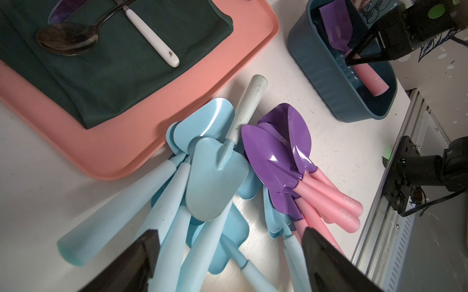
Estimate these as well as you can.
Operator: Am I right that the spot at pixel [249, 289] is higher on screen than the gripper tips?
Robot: No.
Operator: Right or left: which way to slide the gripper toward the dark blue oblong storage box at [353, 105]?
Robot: Right.
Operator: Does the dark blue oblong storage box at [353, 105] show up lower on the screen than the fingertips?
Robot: No.
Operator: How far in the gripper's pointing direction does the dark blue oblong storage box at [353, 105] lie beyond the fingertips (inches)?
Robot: ~8.9 in.
